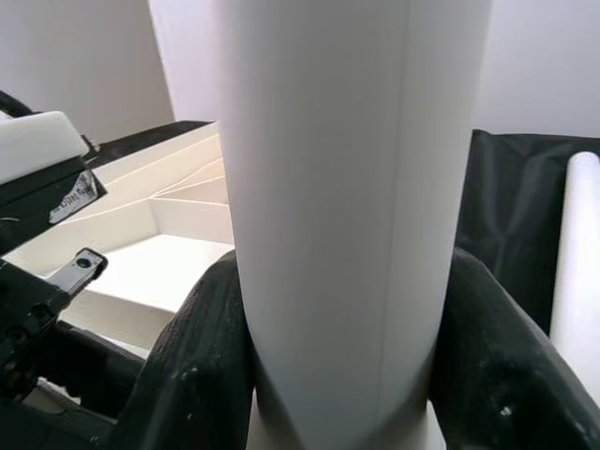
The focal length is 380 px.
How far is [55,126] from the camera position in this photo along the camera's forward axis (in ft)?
0.318

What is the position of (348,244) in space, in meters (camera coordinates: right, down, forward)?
(0.007, 0.004, 0.054)

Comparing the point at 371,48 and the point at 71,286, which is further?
the point at 71,286

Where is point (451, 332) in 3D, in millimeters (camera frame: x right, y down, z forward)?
(25, 19, 62)

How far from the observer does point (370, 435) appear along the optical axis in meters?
0.063

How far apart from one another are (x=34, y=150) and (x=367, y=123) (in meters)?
0.083

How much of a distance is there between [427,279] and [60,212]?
9.2cm

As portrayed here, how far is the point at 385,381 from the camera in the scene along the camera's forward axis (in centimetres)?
6.2

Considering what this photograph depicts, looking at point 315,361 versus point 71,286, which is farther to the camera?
point 71,286

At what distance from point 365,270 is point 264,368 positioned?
0.027 meters

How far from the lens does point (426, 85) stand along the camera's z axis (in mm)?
60

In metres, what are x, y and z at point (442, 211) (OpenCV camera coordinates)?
(0.022, -0.001, 0.058)

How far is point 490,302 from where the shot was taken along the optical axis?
0.061 metres

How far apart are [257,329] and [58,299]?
0.098 meters

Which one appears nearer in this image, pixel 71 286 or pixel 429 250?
pixel 429 250

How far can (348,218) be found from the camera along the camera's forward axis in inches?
2.13

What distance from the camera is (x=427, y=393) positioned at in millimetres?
70

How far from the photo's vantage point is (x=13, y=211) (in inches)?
3.53

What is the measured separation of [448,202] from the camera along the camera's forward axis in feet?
0.192

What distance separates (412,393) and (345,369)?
0.016 meters
